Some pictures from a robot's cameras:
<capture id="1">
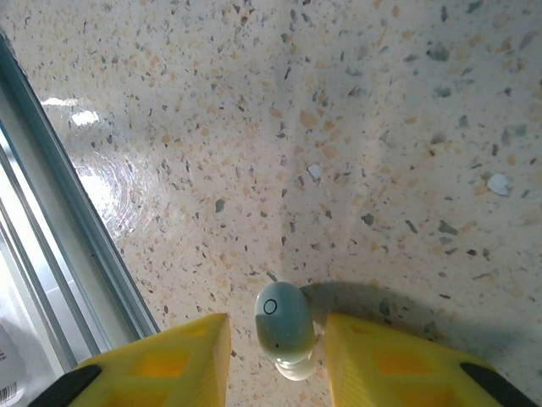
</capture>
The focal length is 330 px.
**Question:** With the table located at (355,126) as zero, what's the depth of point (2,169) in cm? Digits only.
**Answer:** 11.9

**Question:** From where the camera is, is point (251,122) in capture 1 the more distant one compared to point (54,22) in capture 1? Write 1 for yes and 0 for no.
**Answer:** 0

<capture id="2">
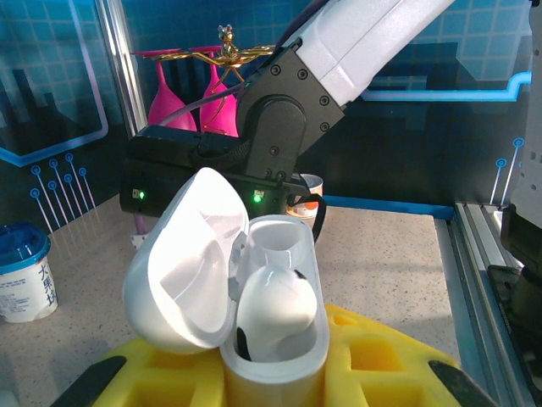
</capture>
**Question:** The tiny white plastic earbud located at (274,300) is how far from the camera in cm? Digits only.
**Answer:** 7.0

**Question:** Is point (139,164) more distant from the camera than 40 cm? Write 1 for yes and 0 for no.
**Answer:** 0

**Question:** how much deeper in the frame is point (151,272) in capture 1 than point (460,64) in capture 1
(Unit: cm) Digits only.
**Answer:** 6.6

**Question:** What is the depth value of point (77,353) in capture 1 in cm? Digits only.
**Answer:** 18.3

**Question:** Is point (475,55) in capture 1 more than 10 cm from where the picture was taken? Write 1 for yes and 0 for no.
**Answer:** 0

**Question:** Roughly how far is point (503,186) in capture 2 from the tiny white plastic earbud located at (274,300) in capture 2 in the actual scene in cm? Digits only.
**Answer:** 69.3

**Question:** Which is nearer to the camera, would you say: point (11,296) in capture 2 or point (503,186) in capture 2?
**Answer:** point (11,296) in capture 2

